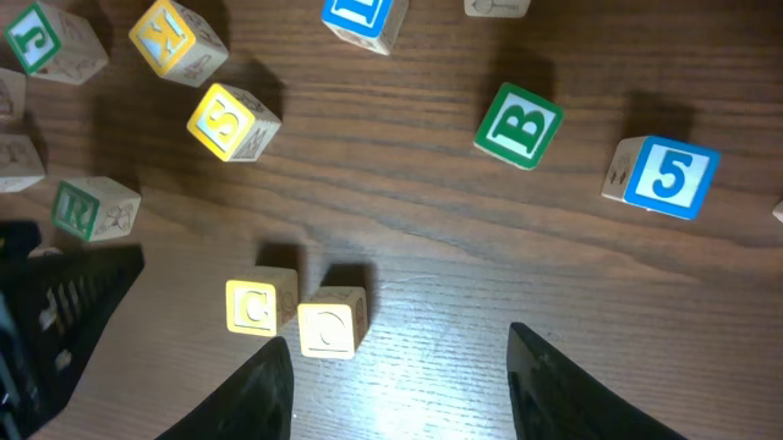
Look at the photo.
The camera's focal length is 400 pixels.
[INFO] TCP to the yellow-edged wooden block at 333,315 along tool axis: 0.09 metres
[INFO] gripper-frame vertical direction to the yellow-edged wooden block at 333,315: down
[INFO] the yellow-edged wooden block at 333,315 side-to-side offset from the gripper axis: left: 0.03 metres
